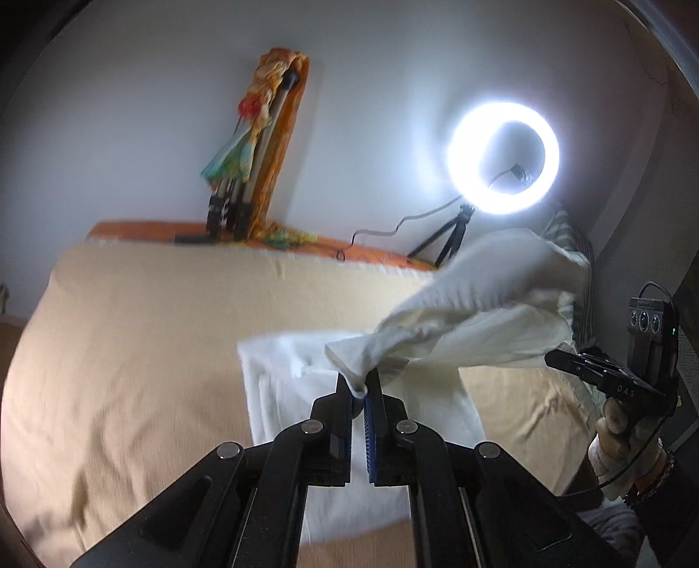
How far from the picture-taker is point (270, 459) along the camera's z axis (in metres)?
0.063

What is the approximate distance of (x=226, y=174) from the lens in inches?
13.30

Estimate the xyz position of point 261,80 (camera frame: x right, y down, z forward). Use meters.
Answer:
(-0.120, -0.294, 0.251)

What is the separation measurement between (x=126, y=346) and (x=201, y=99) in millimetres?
369

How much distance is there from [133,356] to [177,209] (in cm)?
30.7

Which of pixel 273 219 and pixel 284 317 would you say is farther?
pixel 273 219

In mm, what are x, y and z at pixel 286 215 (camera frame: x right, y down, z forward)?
(-128, -169, 496)

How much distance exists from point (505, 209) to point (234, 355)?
24.09 inches

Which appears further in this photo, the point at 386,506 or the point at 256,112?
the point at 256,112

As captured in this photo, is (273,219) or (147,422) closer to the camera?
(147,422)

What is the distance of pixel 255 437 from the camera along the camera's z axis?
0.204 meters

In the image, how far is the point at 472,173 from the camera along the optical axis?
0.471m

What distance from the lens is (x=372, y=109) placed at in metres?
0.390

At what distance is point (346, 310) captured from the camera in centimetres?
39.4

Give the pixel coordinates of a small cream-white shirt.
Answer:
(463,315)

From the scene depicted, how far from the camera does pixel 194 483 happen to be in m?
0.050

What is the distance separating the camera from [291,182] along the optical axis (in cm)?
45.0

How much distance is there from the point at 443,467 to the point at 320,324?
29.6 cm

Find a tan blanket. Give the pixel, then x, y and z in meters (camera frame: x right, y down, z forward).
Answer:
(131, 350), at (-0.234, 0.052, 0.210)

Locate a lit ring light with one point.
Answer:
(503, 157)
